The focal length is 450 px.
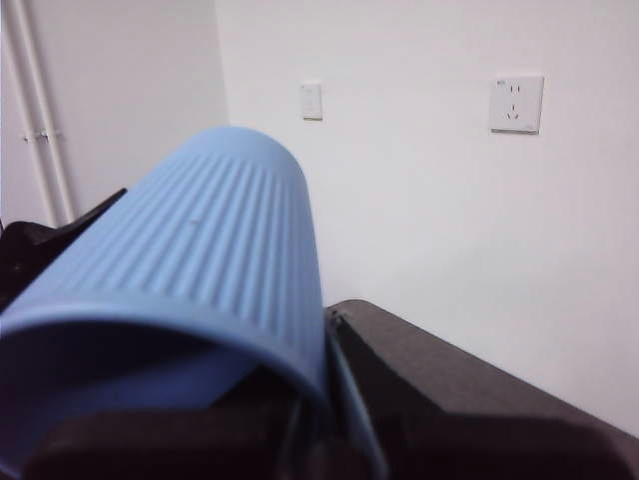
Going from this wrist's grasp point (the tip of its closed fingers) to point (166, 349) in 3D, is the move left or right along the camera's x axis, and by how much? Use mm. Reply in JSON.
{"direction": "left", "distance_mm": 52}

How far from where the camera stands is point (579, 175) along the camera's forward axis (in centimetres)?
66.8

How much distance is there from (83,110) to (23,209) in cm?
32.5

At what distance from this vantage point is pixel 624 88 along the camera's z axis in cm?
59.1

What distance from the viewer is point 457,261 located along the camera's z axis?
88.6 centimetres

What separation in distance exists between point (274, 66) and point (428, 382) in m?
0.82

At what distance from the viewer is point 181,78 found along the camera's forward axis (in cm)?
123.7

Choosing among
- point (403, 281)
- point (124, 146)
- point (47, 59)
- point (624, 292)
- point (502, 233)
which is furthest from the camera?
point (124, 146)

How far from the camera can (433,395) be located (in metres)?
0.82

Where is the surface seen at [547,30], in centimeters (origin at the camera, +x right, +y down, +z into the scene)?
(31.0, -29.3, 63.7)

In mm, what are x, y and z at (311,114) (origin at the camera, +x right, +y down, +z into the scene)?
(-39, -297, 1076)

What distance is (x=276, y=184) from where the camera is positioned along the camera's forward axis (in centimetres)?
13.6

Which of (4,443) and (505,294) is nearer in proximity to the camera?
(4,443)

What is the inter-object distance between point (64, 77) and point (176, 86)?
0.888 ft

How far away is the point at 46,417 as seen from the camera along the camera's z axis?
0.384 ft

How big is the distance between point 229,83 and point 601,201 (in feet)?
3.39

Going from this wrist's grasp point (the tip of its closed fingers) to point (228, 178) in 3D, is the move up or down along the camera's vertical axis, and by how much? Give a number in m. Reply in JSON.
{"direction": "up", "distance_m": 0.043}

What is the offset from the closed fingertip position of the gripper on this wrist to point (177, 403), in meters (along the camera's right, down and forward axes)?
(-0.046, 0.025, 0.006)

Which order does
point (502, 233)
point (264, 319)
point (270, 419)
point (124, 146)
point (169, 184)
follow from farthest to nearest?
1. point (124, 146)
2. point (502, 233)
3. point (169, 184)
4. point (264, 319)
5. point (270, 419)

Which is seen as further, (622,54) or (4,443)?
(622,54)

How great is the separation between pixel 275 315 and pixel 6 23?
1332mm

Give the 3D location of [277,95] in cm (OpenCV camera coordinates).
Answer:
(-12.9, -36.7, 115.5)

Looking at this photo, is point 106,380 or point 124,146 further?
point 124,146

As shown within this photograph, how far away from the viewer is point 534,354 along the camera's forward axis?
0.82 meters

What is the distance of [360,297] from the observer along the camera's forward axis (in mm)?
1141

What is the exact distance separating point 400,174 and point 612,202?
38.7 cm

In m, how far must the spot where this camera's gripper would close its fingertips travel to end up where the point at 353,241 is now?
0.97
